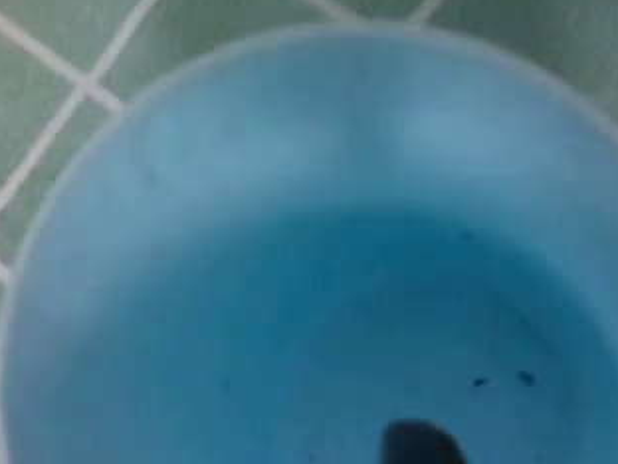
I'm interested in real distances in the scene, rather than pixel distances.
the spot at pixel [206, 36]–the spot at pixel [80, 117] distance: 1.3 in.
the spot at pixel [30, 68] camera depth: 10.0 in.
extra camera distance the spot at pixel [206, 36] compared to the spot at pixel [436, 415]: 1.4 in.
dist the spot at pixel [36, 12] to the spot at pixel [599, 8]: 4.6 in.
